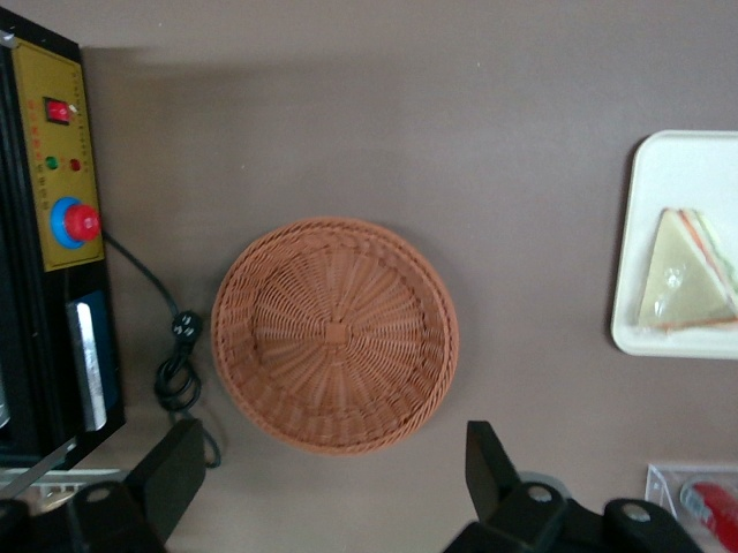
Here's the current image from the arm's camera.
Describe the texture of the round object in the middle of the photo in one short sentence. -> It has a woven wicker texture with strands radiating out from the centre.
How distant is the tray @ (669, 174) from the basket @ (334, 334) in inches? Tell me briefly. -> 17.2 inches
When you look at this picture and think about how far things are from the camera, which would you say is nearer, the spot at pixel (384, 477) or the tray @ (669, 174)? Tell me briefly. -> The tray @ (669, 174), I think.
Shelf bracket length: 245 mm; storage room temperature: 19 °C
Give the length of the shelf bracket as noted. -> 245 mm
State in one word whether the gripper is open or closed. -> Open
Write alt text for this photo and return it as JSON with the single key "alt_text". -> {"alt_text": "Overhead view of a round woven basket on a grey surface, with a black and yellow control panel on the left and a sandwich on a white tray on the right."}
